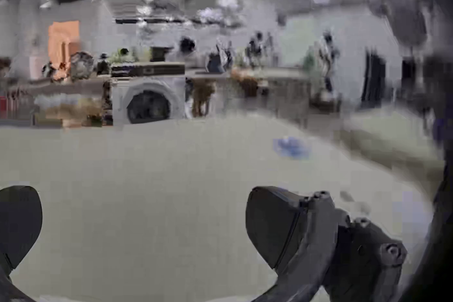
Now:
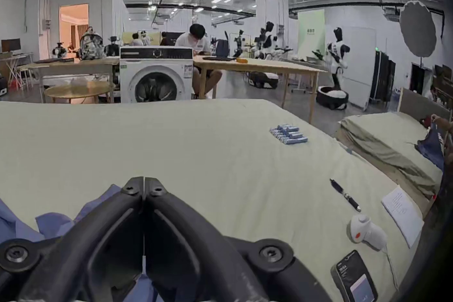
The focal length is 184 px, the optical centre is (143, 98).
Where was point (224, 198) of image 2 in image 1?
[230, 230]
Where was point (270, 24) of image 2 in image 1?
[259, 34]
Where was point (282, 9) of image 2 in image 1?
[270, 18]
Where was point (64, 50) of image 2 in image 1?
[53, 69]
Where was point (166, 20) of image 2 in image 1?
[155, 35]
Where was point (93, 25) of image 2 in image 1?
[84, 42]
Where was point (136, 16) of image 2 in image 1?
[126, 32]
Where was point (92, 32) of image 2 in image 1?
[82, 50]
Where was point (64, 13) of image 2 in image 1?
[54, 31]
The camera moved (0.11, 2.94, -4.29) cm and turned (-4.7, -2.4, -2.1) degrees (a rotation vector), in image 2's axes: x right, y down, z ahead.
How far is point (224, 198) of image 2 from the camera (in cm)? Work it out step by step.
Match in image 1: (230, 230)
Lens distortion: too large to triangulate
Estimated depth: about 33.7 cm
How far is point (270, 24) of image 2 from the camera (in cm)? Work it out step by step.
Match in image 1: (259, 34)
Lens distortion: too large to triangulate
Estimated depth: about 341.4 cm
